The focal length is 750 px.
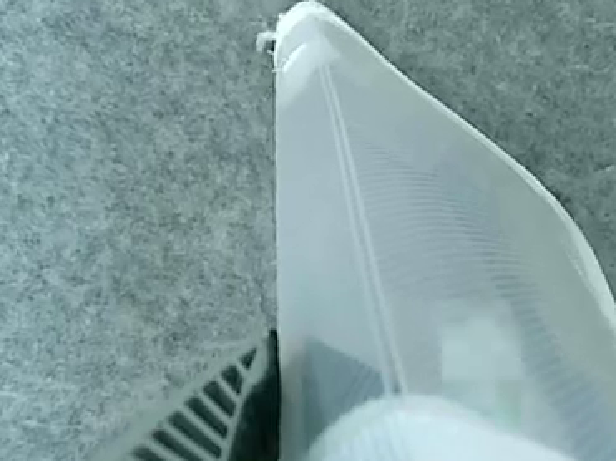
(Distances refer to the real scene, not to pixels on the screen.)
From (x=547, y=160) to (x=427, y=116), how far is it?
5.4cm

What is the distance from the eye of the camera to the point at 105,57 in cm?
25.7

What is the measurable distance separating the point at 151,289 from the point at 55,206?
4.1 centimetres

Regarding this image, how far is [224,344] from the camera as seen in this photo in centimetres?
26.3

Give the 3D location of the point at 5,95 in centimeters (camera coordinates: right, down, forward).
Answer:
(-9.6, -4.3, 25.3)

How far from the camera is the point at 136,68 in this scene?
259 millimetres

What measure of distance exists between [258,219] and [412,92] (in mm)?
70

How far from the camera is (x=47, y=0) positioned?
0.836 feet

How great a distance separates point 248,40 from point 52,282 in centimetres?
10.5

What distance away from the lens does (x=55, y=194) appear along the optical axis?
10.01 inches

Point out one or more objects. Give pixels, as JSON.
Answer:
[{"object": "translucent white mesh pouch", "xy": [447, 291]}]

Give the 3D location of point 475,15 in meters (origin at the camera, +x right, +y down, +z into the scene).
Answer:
(0.061, -0.078, 0.274)

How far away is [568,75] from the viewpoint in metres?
0.28

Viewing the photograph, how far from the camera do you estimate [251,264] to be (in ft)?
0.87

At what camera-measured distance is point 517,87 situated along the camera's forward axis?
275 mm
